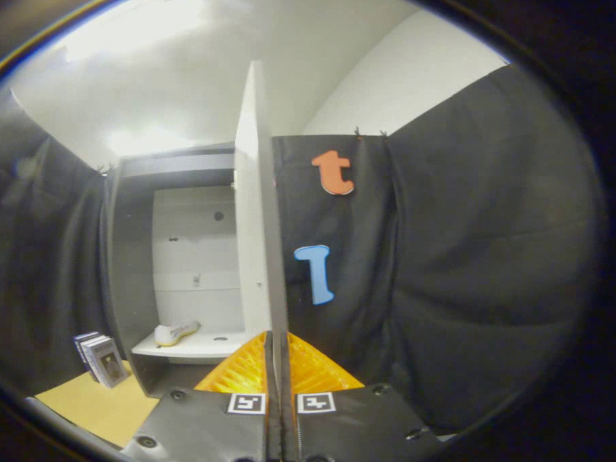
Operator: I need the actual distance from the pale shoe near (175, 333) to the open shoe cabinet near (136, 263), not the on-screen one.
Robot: 254 mm.
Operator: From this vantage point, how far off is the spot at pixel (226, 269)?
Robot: 659 mm.
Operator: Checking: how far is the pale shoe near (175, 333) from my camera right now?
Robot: 438 mm.
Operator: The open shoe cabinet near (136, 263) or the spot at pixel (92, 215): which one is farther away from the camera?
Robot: The spot at pixel (92, 215).
